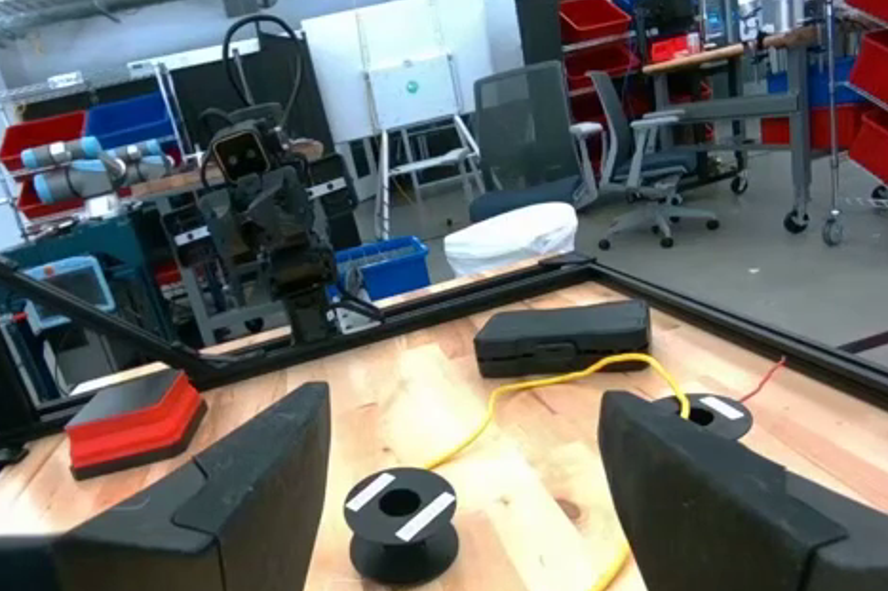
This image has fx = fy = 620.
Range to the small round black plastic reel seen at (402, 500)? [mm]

about 379 mm

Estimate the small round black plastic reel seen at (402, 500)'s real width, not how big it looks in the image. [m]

about 0.060 m

